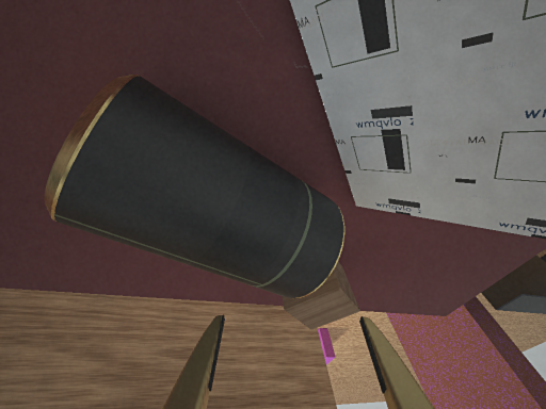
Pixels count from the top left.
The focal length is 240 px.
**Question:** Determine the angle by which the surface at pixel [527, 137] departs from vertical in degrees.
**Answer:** 45 degrees

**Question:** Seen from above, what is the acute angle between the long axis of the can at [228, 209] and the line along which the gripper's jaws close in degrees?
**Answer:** 38 degrees

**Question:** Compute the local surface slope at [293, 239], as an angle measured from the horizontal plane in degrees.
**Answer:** 36 degrees

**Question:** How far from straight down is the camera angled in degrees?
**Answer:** 40 degrees

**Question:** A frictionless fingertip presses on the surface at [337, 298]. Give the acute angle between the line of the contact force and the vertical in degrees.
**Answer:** 1 degree

